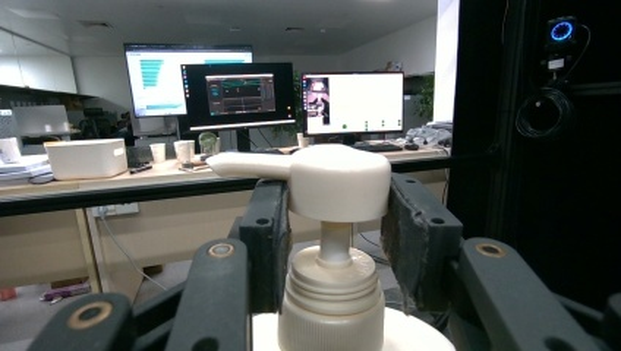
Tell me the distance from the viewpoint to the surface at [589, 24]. approx. 1.01 meters
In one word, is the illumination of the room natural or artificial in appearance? Artificial
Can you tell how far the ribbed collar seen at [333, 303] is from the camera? approx. 0.09 meters
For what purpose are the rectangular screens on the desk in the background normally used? Displaying computer output
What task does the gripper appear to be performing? Grasping a bottle's pump top
